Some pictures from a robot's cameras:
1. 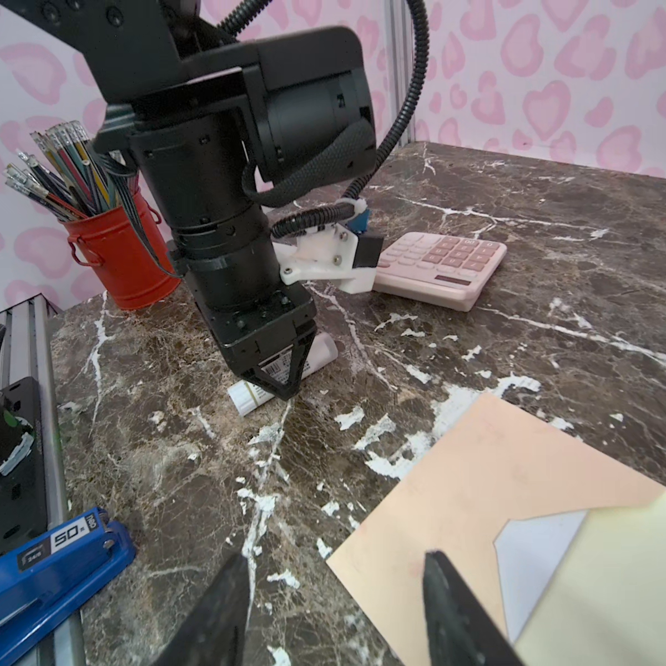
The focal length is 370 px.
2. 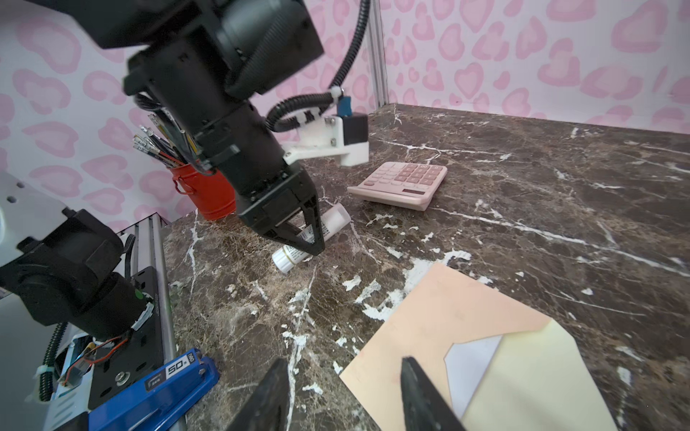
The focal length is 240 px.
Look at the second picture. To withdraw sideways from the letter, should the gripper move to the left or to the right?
left
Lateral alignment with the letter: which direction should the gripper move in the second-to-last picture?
right
